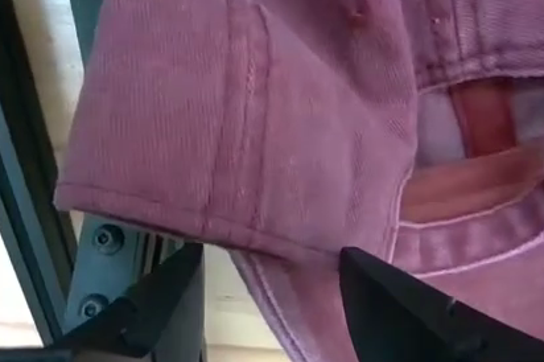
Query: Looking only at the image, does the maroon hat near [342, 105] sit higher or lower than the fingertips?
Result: higher
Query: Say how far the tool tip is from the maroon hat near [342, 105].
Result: 0.045 m
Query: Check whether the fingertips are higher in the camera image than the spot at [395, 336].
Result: yes
